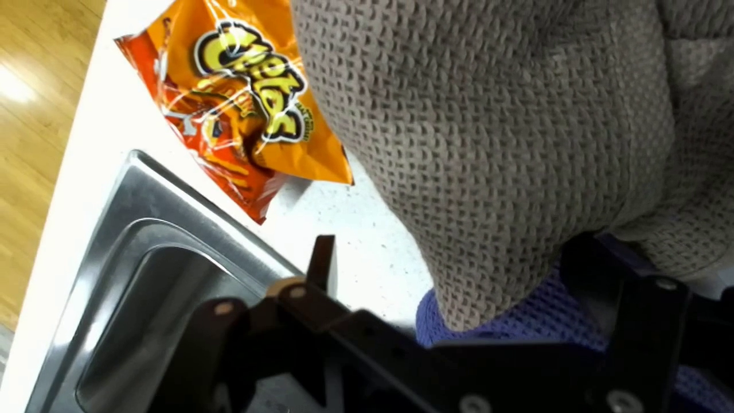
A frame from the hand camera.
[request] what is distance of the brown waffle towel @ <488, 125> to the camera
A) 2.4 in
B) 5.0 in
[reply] B
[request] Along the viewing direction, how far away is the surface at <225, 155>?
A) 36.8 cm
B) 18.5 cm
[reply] B
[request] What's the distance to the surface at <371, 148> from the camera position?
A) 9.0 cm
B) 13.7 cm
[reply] B
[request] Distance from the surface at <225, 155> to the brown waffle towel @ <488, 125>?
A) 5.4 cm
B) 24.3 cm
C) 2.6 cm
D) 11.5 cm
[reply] D
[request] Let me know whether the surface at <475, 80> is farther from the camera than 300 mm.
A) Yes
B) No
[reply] B
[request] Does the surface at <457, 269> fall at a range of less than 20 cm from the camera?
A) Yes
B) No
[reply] A
